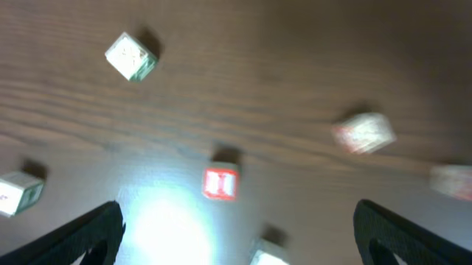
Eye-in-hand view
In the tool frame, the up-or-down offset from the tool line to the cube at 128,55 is 4 cm up.
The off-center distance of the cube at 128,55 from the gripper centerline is 10 cm to the left.
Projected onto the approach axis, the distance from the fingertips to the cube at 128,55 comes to 17 cm.
